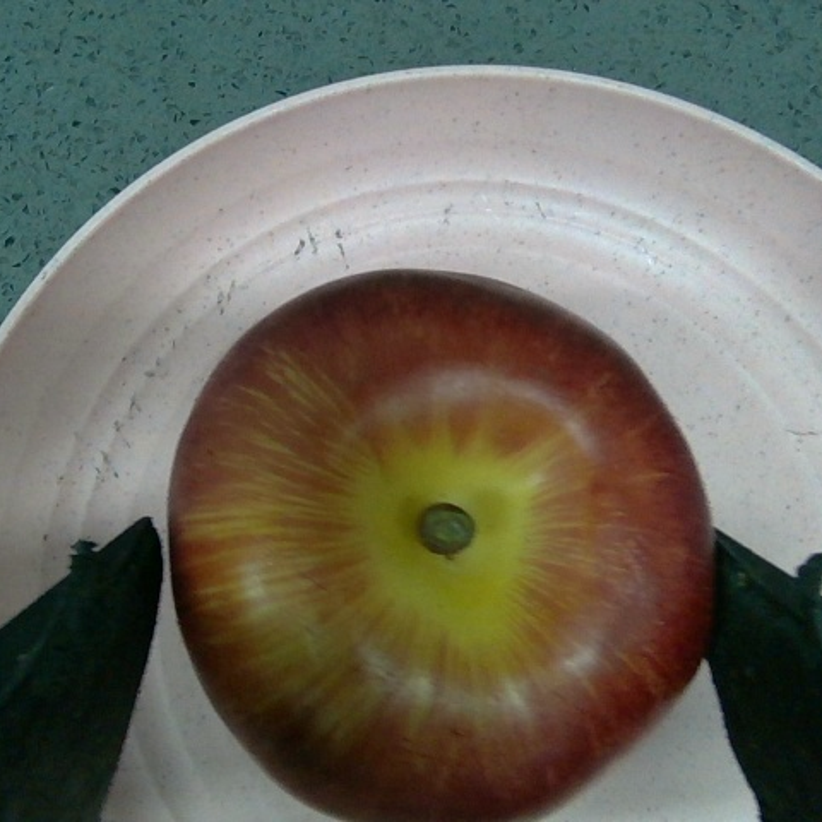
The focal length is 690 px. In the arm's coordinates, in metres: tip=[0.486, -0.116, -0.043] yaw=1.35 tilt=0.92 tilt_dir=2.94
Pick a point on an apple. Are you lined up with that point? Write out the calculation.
Apple: pixel (440, 530)
Spot straight below the gripper: (422, 545)
Offset right in the image ≈ 0.000 m
Offset up in the image ≈ -0.003 m
Image right, in the arm's axes = (cos(yaw), sin(yaw)) = (cos(1.35), sin(1.35)) = (0.219, 0.976)
Image up, in the arm's axes = (-sin(yaw), cos(yaw)) = (-0.976, 0.219)
Move = offset right · image right + offset up · image up = 0.000 · (0.219, 0.976) + (-0.003) · (-0.976, 0.219) = (0.003, -0.001) m
New position = tip + move = (0.486, -0.116) + (0.003, -0.001) = (0.489, -0.117) m
Distance to move = √(0.003² + (-0.001)²) = 0.003 m
Lined up (within 0.02 m)? 0.003 < 0.02, so yes
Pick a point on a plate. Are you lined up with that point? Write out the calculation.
Plate: pixel (744, 274)
Spot straight below the gripper: (422, 545)
Offset right in the image ≈ 0.078 m
Offset up in the image ≈ 0.071 m
Image right, in the arm's axes = (cos(yaw), sin(yaw)) = (cos(1.35), sin(1.35)) = (0.219, 0.976)
Image up, in the arm's axes = (-sin(yaw), cos(yaw)) = (-0.976, 0.219)
Move = offset right · image right + offset up · image up = 0.078 · (0.219, 0.976) + 0.071 · (-0.976, 0.219) = (-0.052, 0.092) m
New position = tip + move = (0.486, -0.116) + (-0.052, 0.092) = (0.434, -0.024) m
Distance to move = √((-0.052)² + 0.092²) = 0.106 m
Lined up (within 0.02 m)? 0.106 ≥ 0.02, so no
